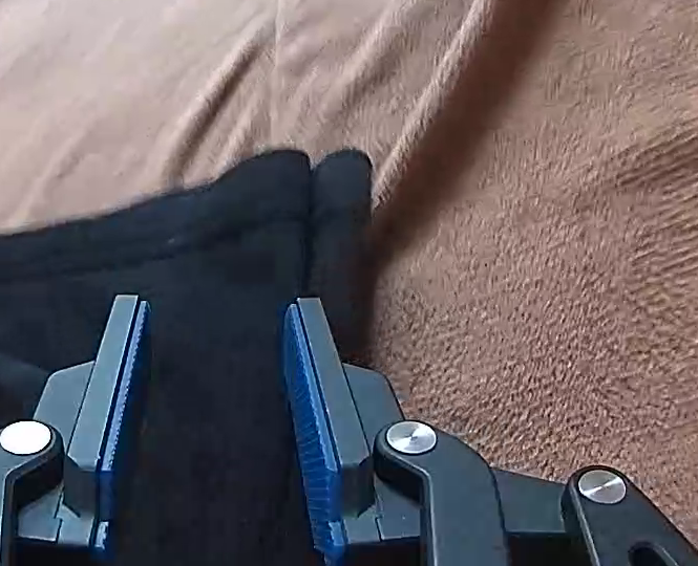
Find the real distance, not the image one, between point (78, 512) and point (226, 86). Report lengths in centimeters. approx. 19.8 cm
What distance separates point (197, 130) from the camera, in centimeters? approx. 23.7 cm
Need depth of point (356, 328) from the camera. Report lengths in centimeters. approx. 16.8 cm
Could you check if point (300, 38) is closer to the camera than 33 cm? yes
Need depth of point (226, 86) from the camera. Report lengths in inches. approx. 9.5 in
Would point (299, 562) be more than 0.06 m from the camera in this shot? yes
